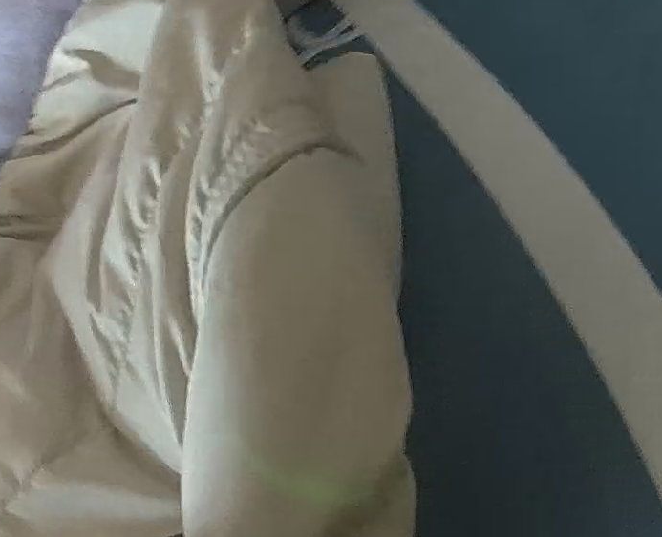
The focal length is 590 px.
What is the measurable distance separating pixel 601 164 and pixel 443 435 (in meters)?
0.085

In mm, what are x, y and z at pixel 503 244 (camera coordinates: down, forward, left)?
(-7, 154, -46)

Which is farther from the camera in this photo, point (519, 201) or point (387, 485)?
point (519, 201)

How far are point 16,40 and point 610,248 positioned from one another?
0.258 m

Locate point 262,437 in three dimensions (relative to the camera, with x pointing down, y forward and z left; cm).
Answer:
(2.4, 8.0, 1.0)

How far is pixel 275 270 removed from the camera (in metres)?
0.094

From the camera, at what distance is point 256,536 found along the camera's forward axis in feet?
0.242

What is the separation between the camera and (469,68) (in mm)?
180

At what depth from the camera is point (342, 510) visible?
7.7 cm

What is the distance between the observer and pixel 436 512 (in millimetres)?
135

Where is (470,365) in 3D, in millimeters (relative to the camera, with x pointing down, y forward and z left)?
(24, 146, -36)

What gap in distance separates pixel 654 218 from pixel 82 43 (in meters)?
0.209

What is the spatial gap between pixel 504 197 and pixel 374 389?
9.1 cm

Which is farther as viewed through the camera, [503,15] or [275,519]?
[503,15]

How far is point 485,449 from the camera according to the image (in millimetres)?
136

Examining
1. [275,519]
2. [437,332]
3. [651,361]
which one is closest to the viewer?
[275,519]

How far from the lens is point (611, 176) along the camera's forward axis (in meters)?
0.146

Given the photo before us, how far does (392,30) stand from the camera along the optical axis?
0.660 ft

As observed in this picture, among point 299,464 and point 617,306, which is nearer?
point 299,464

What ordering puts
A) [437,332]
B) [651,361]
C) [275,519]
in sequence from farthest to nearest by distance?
[437,332] > [651,361] > [275,519]

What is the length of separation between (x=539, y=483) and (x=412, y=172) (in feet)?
0.315

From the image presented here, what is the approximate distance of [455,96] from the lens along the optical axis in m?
0.178

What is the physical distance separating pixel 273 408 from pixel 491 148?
0.115 metres
